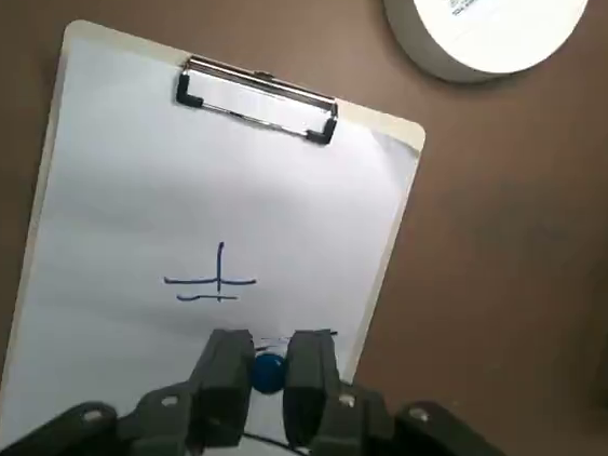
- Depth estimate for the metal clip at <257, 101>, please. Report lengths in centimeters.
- about 24.6 cm
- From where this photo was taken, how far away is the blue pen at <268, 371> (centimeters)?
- about 13.3 cm
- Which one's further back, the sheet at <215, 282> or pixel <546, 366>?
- pixel <546, 366>
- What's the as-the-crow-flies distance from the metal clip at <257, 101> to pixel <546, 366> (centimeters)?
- about 30.2 cm
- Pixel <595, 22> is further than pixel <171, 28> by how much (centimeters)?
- about 4.9 cm
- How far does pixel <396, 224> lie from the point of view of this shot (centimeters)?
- about 28.3 cm
